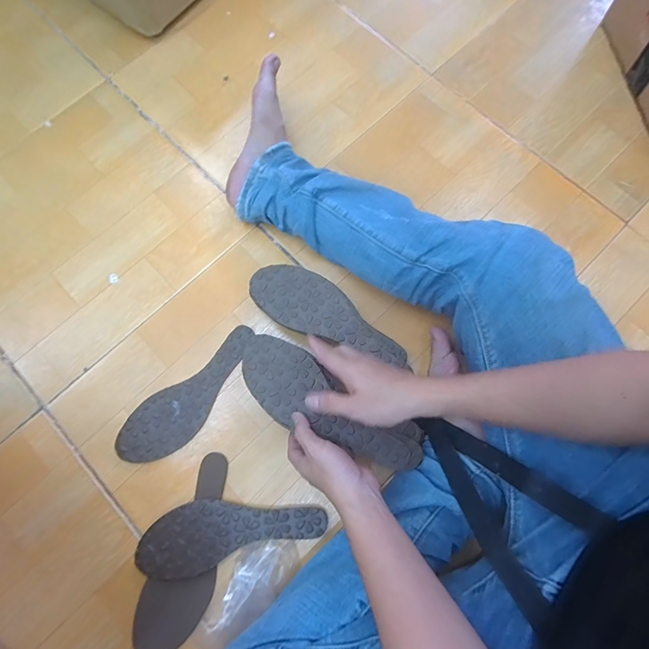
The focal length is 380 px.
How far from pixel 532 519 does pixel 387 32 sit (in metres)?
0.810

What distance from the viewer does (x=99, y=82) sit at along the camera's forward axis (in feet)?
2.251

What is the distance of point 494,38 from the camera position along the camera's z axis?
0.671 meters

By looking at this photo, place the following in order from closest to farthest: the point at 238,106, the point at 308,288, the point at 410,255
1. the point at 410,255
2. the point at 308,288
3. the point at 238,106

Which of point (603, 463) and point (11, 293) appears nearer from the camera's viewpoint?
point (603, 463)

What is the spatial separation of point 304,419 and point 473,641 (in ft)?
0.812

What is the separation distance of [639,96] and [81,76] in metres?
0.939

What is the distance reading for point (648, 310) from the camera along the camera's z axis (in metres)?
0.542

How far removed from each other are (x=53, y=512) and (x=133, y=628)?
17.8cm

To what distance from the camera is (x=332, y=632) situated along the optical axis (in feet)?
1.196

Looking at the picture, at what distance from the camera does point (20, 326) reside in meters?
0.572

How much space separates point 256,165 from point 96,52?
435mm

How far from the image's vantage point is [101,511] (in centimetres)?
50.1

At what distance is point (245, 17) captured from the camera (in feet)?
2.352

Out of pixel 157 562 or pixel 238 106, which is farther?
pixel 238 106

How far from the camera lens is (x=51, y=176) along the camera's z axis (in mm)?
642

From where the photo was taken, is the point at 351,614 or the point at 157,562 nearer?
the point at 351,614

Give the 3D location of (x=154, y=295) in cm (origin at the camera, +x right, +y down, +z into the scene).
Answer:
(-25.5, -4.4, 57.9)

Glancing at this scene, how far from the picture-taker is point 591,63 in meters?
0.654

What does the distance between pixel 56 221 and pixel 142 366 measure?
292 mm

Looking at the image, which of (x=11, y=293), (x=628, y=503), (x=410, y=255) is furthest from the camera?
(x=11, y=293)

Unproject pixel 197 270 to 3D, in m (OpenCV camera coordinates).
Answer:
(-0.193, -0.082, 0.586)

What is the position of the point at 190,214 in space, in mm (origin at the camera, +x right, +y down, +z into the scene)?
(-212, -173, 611)
